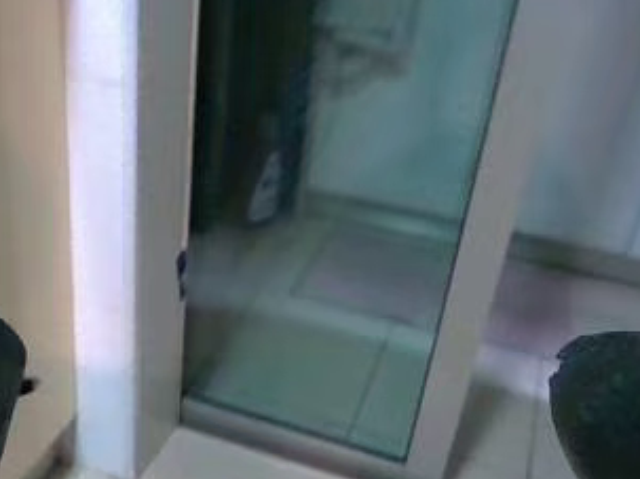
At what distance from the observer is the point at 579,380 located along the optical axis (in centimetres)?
10.1

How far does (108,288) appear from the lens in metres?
0.981

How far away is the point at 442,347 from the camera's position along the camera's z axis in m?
1.046

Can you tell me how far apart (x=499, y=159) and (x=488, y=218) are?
0.068 m

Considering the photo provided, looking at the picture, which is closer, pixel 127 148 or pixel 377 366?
pixel 127 148

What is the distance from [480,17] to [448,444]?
0.524 m

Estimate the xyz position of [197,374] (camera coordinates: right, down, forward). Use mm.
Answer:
(-178, 196, 1215)

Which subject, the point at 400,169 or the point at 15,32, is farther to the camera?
the point at 400,169

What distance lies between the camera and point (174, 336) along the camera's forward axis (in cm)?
112.7

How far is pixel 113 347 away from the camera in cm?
102.1

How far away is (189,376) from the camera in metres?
1.216

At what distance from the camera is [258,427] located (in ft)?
3.914

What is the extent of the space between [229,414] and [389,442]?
0.745 ft

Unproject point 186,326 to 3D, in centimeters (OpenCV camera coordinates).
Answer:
(-18.9, 12.2, 118.3)

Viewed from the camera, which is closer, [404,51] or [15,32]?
[15,32]

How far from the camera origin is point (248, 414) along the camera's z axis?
1.202 meters

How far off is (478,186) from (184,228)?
36.1 cm

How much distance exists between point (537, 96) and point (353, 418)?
0.496 meters

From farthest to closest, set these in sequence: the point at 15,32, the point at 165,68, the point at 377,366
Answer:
the point at 377,366 > the point at 165,68 > the point at 15,32

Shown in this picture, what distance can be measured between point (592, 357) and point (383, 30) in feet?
2.873

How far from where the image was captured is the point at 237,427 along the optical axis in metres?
1.200

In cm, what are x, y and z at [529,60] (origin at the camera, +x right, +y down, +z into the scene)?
(20.7, -17.9, 90.0)

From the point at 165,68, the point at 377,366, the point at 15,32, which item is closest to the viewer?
the point at 15,32
